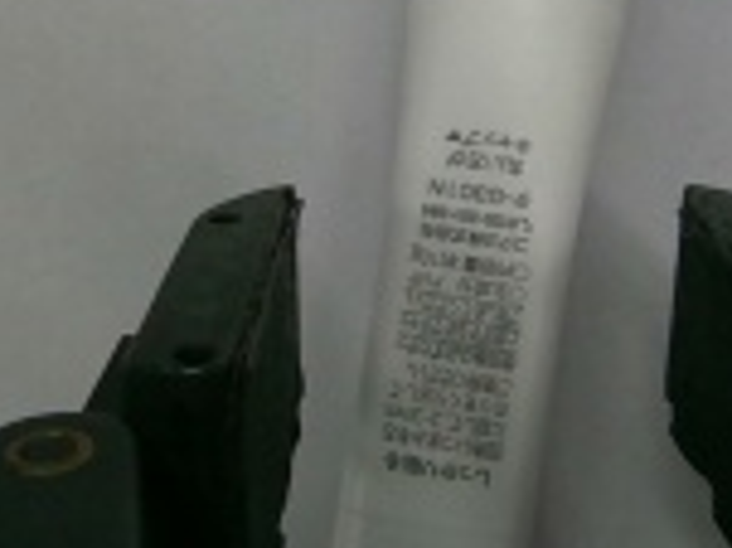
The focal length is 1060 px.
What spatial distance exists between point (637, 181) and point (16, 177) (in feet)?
0.253

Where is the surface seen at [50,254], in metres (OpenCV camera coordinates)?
(-0.039, -0.003, 0.133)

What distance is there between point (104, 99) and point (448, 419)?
6.1 cm

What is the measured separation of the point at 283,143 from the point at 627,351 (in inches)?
1.91

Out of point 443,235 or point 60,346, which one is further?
point 60,346

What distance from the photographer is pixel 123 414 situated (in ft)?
0.235

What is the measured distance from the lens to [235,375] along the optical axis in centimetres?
7.1

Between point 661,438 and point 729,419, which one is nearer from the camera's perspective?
point 729,419

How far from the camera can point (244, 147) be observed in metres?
0.130

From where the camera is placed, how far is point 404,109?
10.8cm

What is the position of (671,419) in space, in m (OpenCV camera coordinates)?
(0.035, 0.017, 0.122)

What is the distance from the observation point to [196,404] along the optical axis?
70 mm

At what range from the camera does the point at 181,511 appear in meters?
0.073

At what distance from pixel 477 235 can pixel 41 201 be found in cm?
5.8

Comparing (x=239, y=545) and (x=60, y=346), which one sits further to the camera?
(x=60, y=346)

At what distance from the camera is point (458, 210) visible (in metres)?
0.108

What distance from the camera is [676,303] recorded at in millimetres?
97
